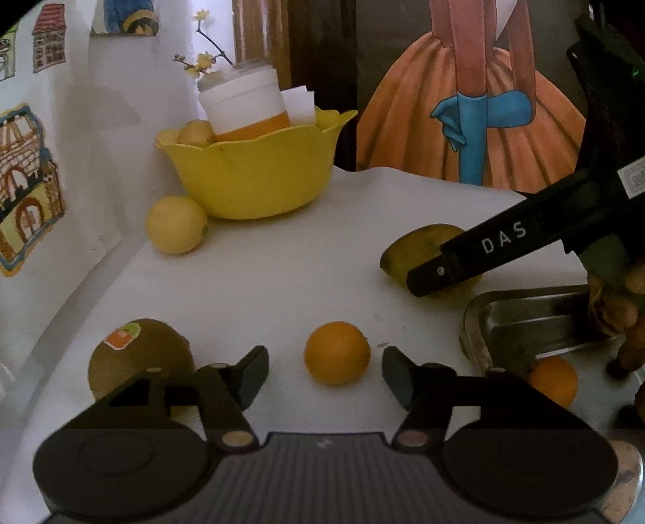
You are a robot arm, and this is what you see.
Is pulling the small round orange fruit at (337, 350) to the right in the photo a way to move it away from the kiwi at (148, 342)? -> yes
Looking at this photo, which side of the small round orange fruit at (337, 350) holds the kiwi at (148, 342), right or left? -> left
